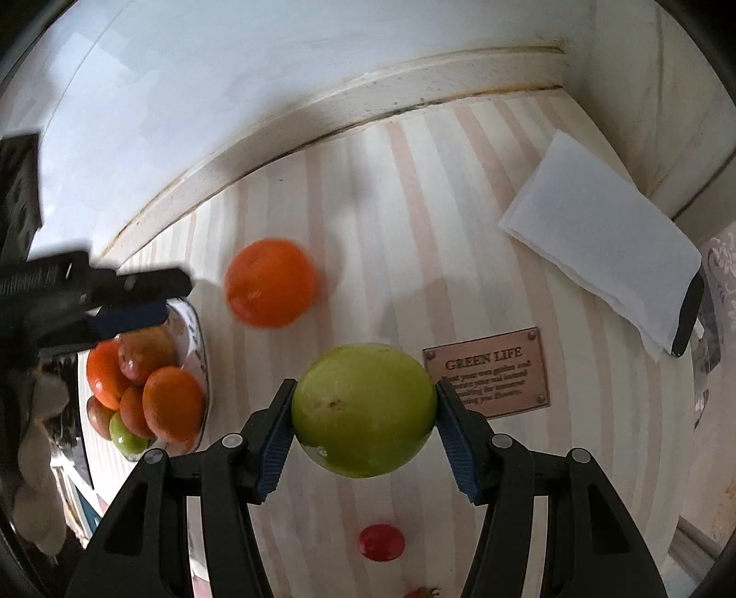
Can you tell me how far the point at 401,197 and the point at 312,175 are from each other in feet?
0.28

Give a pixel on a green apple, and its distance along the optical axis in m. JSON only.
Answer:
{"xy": [364, 410], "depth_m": 0.083}

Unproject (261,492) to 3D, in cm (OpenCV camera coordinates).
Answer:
(-2.7, 4.7, 6.0)

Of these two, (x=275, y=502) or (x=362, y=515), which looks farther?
(x=275, y=502)

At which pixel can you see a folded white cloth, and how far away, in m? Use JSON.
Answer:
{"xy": [603, 239], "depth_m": 0.125}

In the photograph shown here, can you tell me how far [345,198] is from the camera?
0.657 feet

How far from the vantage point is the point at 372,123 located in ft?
0.68

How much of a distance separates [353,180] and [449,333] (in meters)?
0.13

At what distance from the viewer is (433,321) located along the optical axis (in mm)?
164

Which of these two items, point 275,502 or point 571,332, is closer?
point 571,332

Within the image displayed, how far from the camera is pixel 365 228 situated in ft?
0.62

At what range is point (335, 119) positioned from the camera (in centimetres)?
20.5

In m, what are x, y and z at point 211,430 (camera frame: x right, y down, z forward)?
(-0.134, 0.103, 0.206)

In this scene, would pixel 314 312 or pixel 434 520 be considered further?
pixel 314 312

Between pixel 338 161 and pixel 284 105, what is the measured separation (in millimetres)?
74

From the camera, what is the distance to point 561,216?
138mm

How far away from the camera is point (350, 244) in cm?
19.2

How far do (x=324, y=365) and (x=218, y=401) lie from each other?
0.546 ft

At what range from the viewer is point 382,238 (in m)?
0.18
